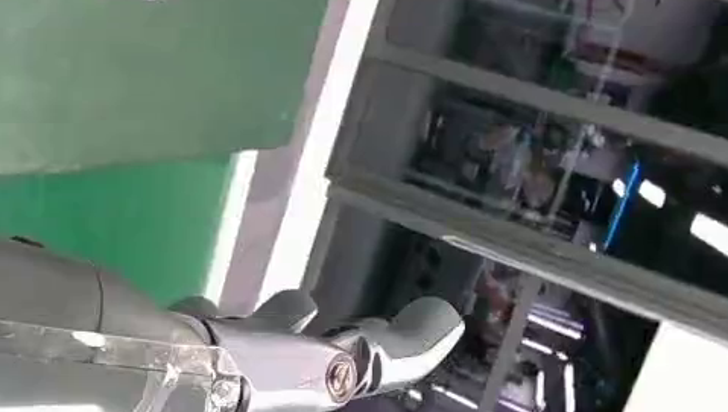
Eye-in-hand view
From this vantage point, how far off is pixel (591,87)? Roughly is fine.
294 centimeters
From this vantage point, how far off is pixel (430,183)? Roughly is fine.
309 centimeters
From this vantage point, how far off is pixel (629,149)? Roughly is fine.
292 centimeters
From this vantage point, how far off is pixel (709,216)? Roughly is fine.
286 centimeters
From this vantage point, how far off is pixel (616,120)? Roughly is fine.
290 centimeters
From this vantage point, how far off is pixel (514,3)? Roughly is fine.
298 centimeters
